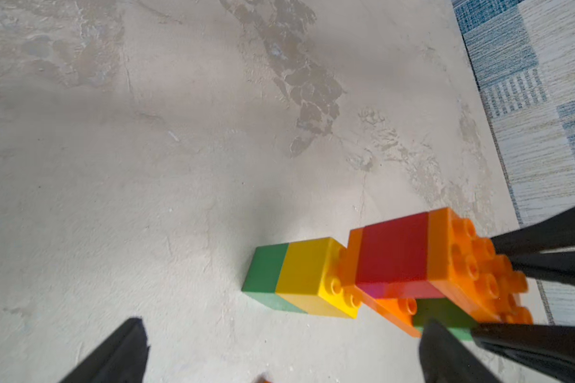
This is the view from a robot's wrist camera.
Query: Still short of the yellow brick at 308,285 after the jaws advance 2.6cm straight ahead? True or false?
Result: True
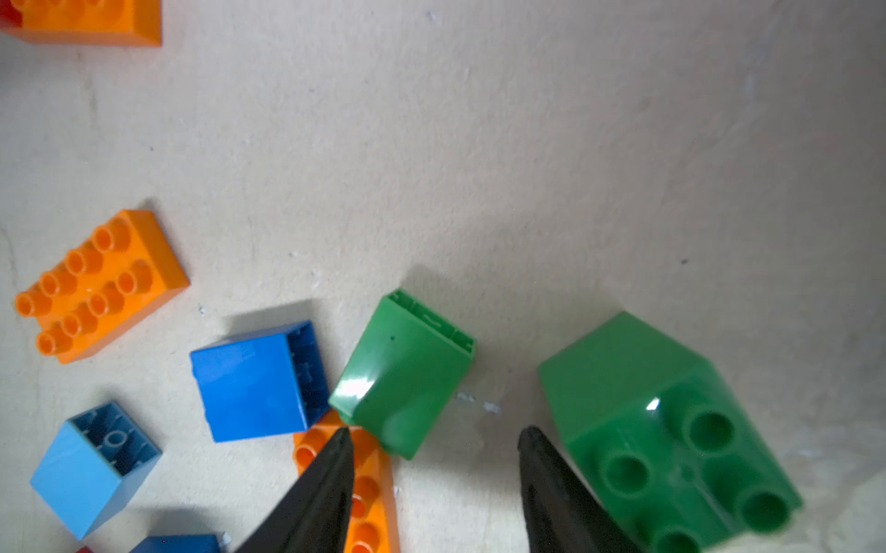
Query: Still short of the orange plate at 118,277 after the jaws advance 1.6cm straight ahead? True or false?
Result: True
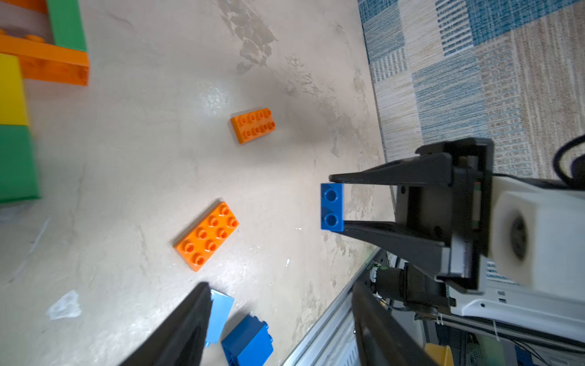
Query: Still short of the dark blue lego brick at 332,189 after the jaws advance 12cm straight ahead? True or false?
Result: False
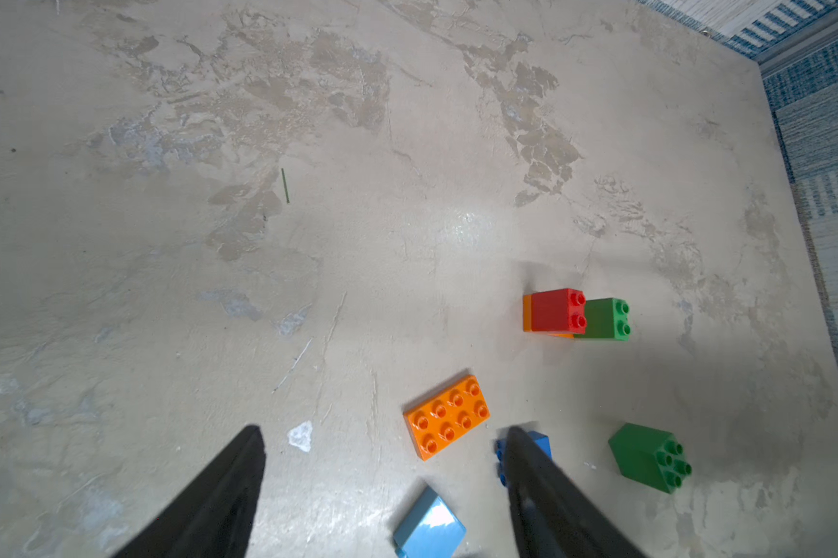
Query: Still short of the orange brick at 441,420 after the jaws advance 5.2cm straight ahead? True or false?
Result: True
